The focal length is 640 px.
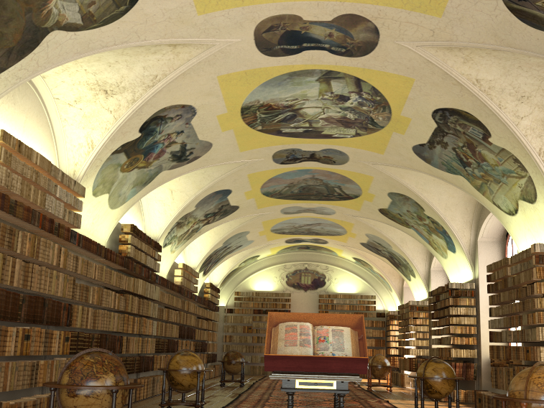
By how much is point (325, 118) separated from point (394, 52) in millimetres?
4320

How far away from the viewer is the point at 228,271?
36.9 metres

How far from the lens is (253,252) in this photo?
119ft

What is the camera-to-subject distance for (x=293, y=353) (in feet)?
25.0

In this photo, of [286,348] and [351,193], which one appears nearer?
[286,348]

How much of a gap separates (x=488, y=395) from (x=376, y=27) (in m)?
9.08

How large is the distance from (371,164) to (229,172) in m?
4.53

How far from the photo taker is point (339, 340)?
308 inches

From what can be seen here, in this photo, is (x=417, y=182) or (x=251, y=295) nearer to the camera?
(x=417, y=182)

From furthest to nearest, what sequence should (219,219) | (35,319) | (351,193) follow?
(219,219)
(351,193)
(35,319)

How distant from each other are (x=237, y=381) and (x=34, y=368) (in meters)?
14.4

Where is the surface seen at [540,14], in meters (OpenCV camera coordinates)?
(4.14, -2.91, 9.83)

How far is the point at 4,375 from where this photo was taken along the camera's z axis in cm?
1032

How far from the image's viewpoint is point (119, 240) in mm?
17739

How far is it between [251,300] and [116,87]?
26153mm

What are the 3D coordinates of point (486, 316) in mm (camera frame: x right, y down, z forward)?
(6971, 3662, 20559)

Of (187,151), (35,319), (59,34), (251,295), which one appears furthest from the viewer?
(251,295)

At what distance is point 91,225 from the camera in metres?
15.9

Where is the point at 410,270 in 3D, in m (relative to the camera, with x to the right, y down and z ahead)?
(6.59, 3.16, 30.11)

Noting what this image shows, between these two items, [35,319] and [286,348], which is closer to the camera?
[286,348]

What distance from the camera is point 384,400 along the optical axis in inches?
753

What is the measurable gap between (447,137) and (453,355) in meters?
8.18

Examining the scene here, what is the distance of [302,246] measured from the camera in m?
37.3
